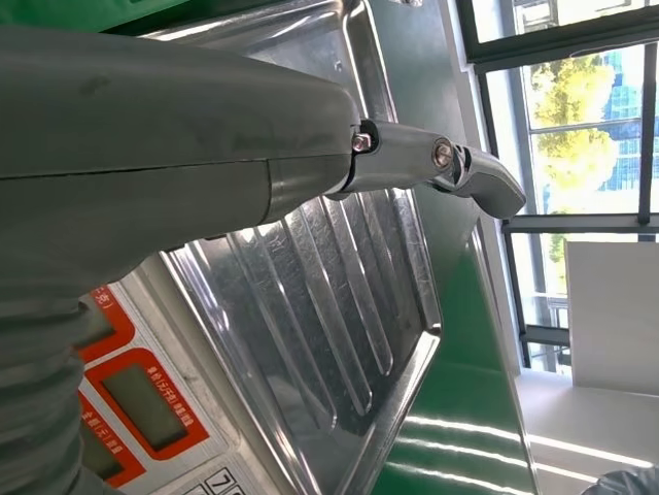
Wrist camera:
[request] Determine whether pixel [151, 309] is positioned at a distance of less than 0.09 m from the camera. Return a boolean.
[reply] false
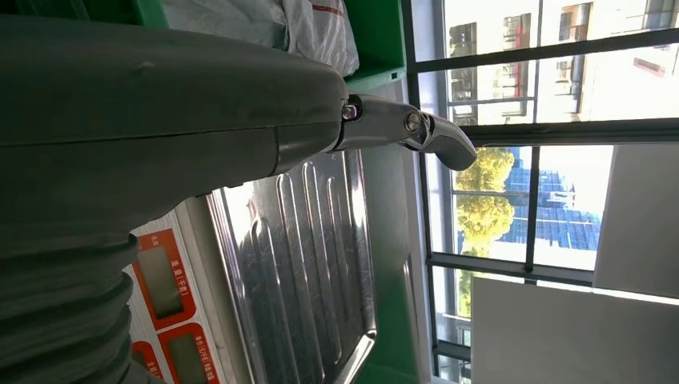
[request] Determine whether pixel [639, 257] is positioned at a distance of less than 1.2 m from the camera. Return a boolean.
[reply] false
